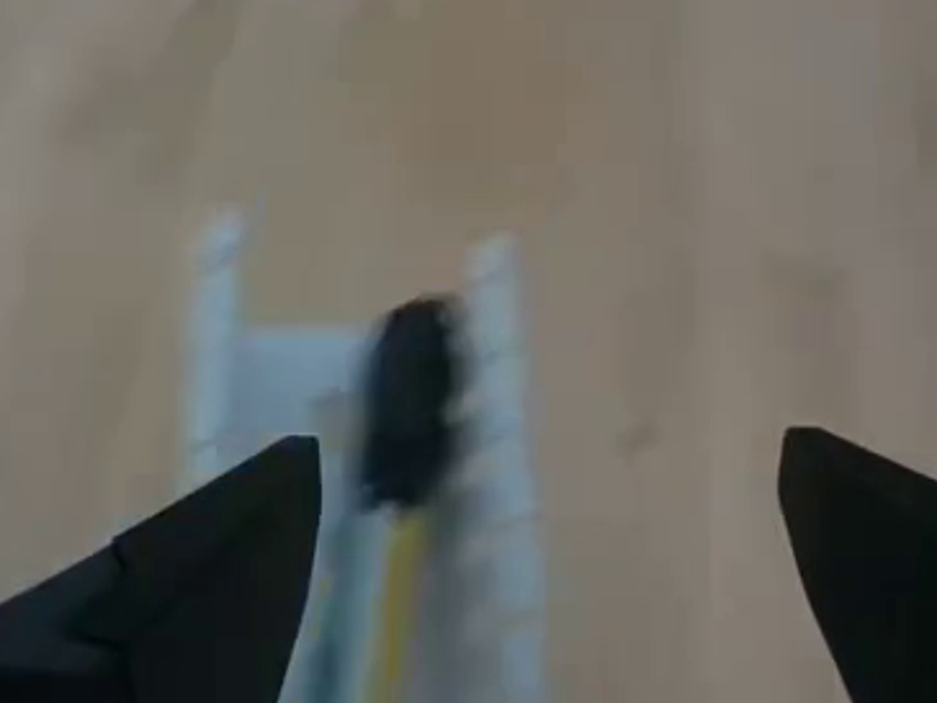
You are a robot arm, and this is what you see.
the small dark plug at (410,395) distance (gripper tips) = 6.6 centimeters
